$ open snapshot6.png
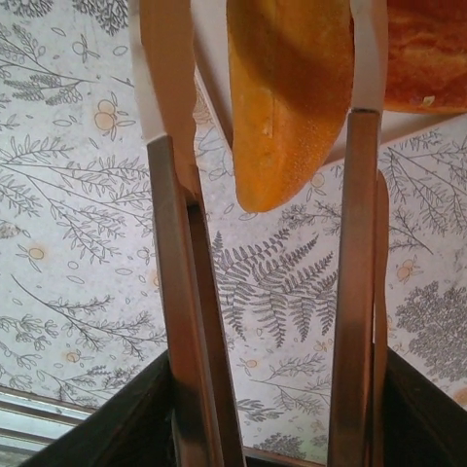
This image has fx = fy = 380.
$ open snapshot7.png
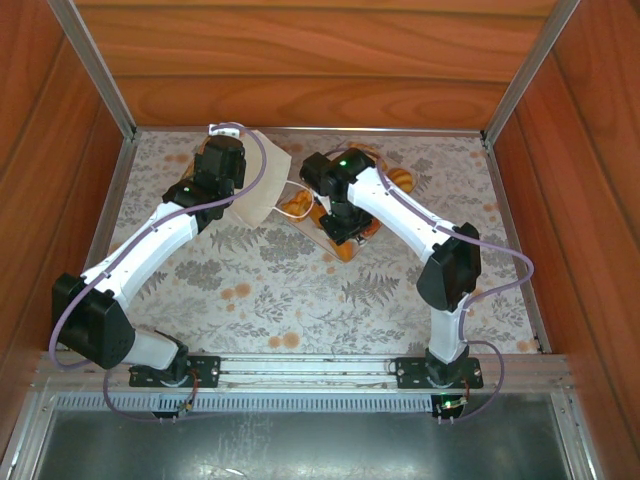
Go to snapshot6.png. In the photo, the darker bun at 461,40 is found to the right of the gripper.
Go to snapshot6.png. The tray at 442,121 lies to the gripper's right.
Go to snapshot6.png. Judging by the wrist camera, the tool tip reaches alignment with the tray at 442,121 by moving up.
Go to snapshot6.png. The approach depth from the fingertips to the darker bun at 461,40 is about 12.7 cm.
